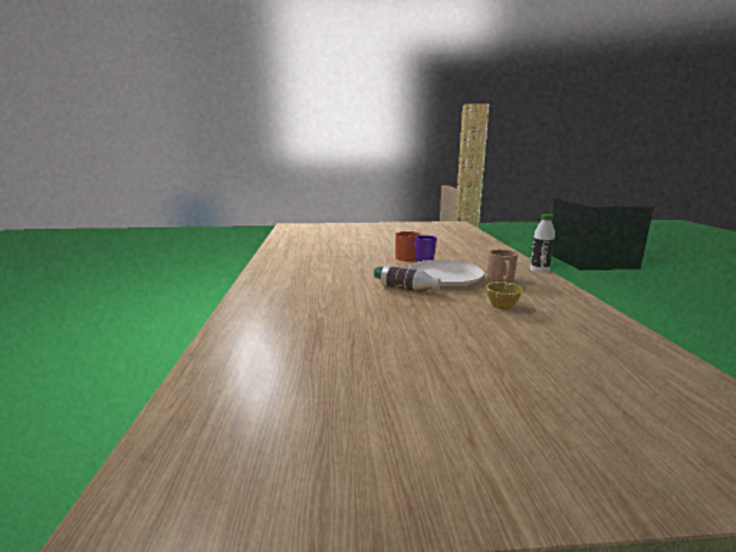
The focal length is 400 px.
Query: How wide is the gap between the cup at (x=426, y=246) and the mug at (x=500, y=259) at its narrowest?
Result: 16.8 centimetres
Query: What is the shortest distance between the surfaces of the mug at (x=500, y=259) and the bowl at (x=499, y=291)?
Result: 9.0 centimetres
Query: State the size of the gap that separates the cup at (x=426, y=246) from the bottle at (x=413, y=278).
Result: 17.8 centimetres
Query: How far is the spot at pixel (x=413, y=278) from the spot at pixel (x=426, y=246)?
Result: 23.4 centimetres
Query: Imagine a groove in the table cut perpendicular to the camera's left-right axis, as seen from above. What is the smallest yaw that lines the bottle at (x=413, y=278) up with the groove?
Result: 63°
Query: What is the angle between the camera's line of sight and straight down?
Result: 72°
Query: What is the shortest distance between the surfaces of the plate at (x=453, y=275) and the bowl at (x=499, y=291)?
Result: 8.2 centimetres
